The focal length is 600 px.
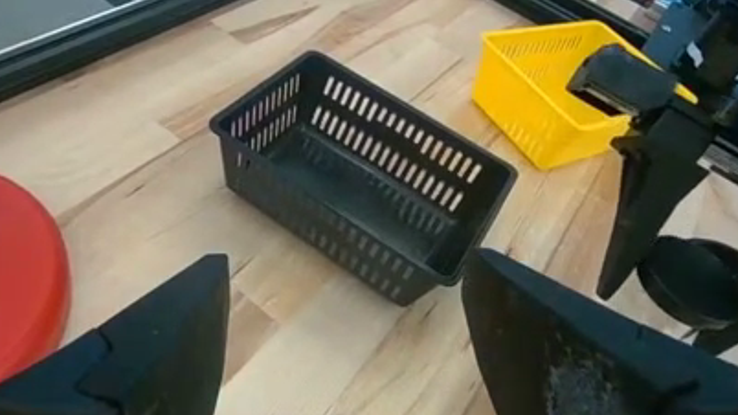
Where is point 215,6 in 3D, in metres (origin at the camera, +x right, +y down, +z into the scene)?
(-0.129, -0.169, 0.479)

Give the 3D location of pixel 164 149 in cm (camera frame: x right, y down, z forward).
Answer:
(-13.0, -3.7, 36.5)

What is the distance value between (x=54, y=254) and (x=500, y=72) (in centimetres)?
33.8

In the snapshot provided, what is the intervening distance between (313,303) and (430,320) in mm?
68

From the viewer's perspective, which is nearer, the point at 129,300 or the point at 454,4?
the point at 129,300

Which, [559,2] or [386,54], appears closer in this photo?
[386,54]

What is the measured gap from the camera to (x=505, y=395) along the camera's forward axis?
94mm

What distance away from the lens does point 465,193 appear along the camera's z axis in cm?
38.3

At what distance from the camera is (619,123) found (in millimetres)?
445

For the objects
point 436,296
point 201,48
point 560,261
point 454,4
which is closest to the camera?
point 436,296

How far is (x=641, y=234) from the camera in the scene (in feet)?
0.92

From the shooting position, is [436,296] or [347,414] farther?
[436,296]

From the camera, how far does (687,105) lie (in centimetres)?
26.1

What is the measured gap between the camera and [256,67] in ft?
1.47

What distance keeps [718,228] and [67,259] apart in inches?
18.37

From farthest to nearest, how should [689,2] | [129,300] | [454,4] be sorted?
[689,2]
[454,4]
[129,300]

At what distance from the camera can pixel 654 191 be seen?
0.887 ft

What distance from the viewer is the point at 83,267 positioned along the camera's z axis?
29.5 cm

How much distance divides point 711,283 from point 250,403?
21.5 cm

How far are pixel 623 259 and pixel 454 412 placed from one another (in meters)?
0.11

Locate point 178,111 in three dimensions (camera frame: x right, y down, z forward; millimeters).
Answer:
(-130, -66, 392)

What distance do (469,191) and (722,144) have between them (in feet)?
0.48

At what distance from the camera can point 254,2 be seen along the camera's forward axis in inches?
19.89
